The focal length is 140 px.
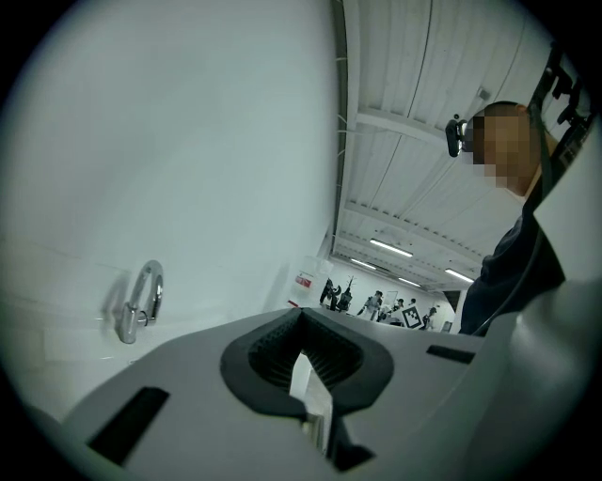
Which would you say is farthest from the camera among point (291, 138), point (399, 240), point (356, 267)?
point (356, 267)

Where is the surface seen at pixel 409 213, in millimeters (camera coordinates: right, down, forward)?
(2119, -489, 2397)

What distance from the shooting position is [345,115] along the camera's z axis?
3.955 ft

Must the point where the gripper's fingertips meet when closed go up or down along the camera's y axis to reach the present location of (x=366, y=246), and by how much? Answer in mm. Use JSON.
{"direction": "down", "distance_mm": 224}

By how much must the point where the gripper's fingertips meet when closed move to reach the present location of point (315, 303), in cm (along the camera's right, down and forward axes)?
(10.6, 48.7, 100.1)

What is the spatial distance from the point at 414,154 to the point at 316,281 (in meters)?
1.923

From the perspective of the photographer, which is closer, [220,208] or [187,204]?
[187,204]

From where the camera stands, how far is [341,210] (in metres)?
3.074

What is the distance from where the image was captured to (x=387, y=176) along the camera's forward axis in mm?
1918

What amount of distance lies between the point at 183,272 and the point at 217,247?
163 mm

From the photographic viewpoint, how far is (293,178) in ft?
3.012

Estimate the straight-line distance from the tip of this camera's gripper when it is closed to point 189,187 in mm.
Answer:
453

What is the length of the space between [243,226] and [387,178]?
2.265 meters

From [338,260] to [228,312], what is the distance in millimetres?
6332

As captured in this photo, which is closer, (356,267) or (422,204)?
(422,204)

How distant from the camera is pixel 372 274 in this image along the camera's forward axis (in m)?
6.020

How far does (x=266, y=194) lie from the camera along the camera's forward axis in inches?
28.00

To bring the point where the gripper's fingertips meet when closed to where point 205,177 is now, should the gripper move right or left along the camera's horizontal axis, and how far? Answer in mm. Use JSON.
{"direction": "left", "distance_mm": 307}

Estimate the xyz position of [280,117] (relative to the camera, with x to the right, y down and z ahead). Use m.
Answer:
(-0.100, -0.579, 0.559)

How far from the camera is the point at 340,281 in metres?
6.183

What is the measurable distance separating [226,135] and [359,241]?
4.841 metres

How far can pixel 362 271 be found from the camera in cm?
617.5

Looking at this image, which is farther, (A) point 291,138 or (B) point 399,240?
(B) point 399,240

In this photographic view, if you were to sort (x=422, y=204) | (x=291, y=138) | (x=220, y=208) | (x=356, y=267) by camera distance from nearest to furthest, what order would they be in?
(x=220, y=208) < (x=291, y=138) < (x=422, y=204) < (x=356, y=267)

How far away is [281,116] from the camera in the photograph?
0.563 metres

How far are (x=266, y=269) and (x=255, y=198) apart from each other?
55.2cm

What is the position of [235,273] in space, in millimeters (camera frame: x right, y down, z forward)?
(-339, 182, 683)
